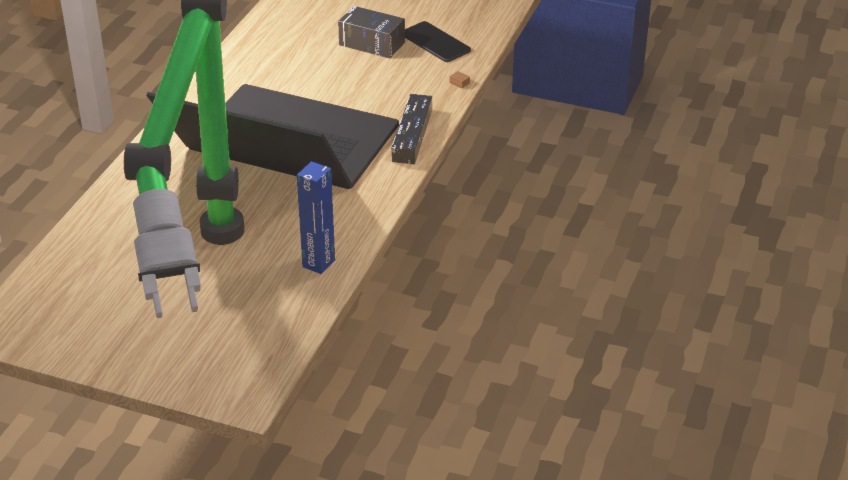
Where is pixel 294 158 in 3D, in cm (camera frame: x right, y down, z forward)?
(-24.3, -15.3, 281.9)

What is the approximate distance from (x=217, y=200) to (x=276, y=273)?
17.0 centimetres

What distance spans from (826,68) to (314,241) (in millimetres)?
2427

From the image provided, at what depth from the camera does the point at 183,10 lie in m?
2.492

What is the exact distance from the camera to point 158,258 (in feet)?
7.773

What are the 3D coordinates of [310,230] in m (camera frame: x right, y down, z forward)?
(-0.198, -0.017, 2.624)

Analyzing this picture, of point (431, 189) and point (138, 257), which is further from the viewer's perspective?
point (431, 189)

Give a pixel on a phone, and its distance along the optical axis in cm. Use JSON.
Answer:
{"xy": [436, 41], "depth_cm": 328.2}

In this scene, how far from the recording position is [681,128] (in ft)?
14.077

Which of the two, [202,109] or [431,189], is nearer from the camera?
[202,109]

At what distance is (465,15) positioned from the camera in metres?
3.385

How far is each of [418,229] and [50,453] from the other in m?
1.134

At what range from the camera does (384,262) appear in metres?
3.819

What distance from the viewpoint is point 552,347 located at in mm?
3573

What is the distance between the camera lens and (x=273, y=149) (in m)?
2.812

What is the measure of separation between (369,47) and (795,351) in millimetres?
1250

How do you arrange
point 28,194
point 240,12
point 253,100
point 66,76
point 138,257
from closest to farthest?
point 138,257 → point 253,100 → point 28,194 → point 66,76 → point 240,12

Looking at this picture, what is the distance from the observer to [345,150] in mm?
2952
